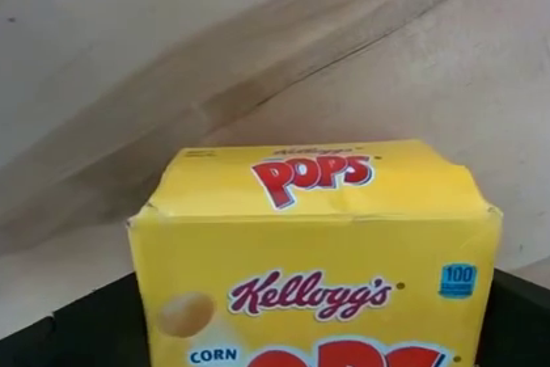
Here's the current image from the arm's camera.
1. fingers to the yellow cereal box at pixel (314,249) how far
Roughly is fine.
4 centimetres.
